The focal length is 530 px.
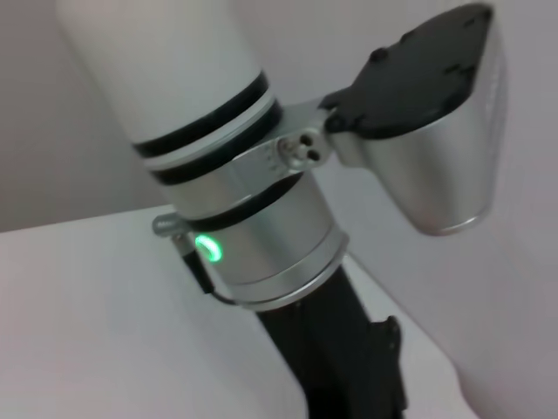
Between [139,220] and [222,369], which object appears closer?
[222,369]

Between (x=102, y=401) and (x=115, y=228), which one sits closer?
(x=102, y=401)

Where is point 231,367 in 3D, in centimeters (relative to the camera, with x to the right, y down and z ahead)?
(-4.9, 14.3, 48.5)

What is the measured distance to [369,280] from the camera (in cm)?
61.9

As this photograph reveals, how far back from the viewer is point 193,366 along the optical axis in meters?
0.482

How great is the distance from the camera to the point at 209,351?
0.498 m

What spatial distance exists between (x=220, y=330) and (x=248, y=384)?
7.0 cm

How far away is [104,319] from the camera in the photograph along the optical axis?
1.702ft

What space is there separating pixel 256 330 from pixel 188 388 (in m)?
0.093

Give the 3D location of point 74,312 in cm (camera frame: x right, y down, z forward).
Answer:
(-20.6, 10.0, 52.3)

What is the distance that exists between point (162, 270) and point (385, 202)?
0.258 metres

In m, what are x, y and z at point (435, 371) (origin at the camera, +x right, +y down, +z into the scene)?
(0.146, 0.155, 0.515)

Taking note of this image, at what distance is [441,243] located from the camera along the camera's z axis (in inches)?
20.35

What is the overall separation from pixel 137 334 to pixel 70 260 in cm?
14.1

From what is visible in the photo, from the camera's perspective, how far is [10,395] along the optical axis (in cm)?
43.7

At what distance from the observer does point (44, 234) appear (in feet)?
2.042

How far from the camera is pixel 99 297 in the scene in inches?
21.45

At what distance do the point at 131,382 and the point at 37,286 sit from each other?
6.59 inches

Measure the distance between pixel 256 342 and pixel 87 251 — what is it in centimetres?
23.1

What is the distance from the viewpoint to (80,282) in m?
0.561
